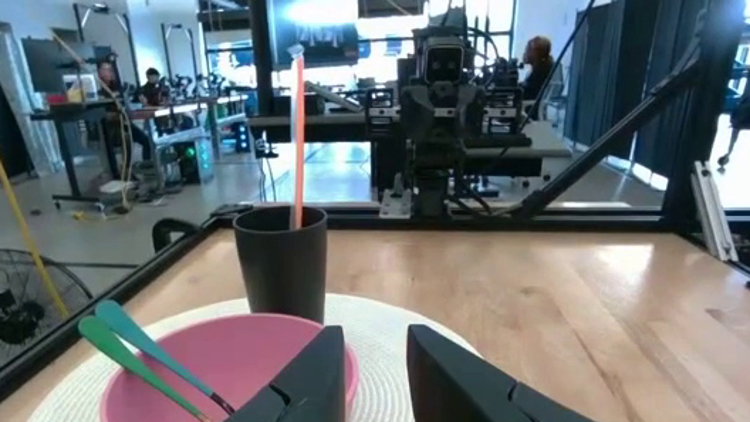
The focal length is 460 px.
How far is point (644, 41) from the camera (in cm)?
410.0
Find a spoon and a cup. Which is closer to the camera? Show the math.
Spoon: pixel (108, 311), depth ≈ 30.9 cm
Cup: pixel (279, 250), depth ≈ 35.7 cm
Depths: 30.9 < 35.7
Closer: spoon
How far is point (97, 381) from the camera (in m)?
0.410
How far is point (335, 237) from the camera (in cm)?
75.4
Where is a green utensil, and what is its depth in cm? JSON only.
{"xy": [102, 338], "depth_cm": 29.4}
